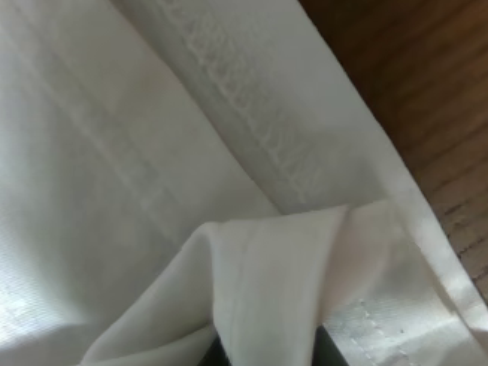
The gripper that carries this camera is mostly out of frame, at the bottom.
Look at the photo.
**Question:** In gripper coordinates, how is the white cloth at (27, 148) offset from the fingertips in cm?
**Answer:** left: 4.3 cm; up: 4.2 cm; forward: 0.7 cm

